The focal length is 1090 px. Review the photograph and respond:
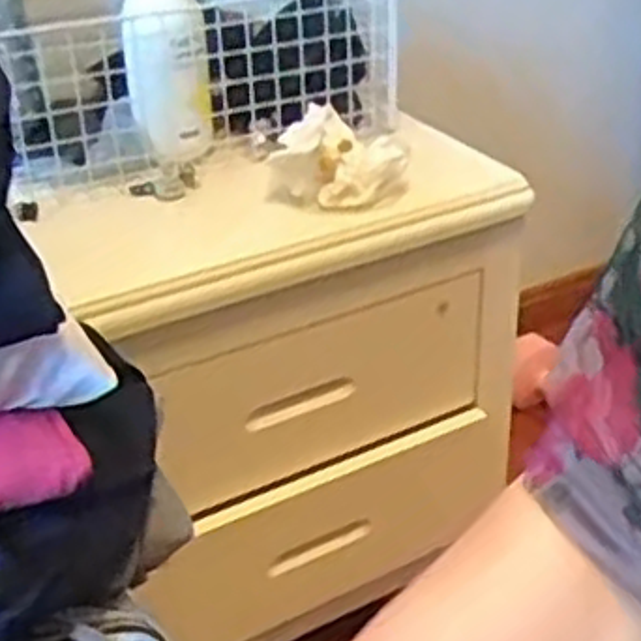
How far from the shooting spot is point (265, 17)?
0.963 m

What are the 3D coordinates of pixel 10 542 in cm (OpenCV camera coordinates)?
(-14.2, 10.2, 50.8)

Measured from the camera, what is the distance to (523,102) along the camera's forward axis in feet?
4.678

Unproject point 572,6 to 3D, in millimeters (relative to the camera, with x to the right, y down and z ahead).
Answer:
(335, -418, 1448)

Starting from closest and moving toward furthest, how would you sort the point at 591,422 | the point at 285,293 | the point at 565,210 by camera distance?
the point at 591,422 < the point at 285,293 < the point at 565,210

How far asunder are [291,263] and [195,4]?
0.828ft

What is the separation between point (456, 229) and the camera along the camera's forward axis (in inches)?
37.87

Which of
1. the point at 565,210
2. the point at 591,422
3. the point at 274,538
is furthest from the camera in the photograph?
the point at 565,210

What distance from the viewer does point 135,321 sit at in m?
0.816

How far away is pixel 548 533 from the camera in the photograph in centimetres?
35.1

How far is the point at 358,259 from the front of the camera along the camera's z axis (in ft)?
3.002

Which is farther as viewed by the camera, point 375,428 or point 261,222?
point 375,428

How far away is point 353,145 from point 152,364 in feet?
0.835

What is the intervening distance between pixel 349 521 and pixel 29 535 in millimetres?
531

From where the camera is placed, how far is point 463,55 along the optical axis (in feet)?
4.187

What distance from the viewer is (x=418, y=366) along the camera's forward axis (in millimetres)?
1000

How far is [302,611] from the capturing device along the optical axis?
1.021 meters

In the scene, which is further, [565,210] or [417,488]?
[565,210]

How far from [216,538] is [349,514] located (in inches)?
5.18

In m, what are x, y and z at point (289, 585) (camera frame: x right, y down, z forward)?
(-0.028, 0.244, 1.005)

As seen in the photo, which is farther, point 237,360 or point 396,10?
point 396,10

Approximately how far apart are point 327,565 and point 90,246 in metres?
0.369

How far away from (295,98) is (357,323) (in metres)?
0.224
